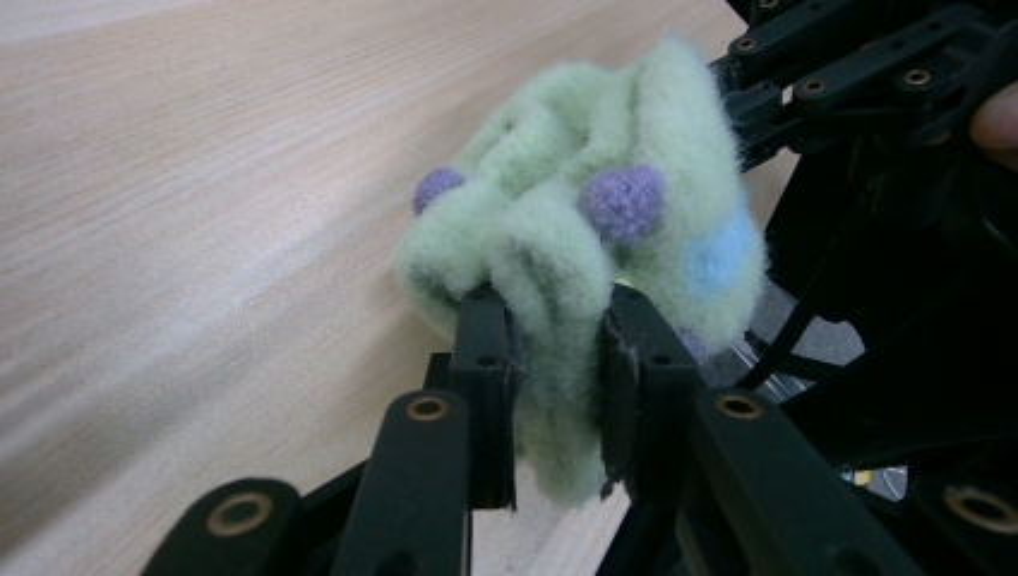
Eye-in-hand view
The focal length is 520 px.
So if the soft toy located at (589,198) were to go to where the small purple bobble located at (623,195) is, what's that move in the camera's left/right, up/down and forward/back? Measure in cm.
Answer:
right: 0.6 cm / up: 0.0 cm / back: 0.1 cm
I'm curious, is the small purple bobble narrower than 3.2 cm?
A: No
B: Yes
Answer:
B
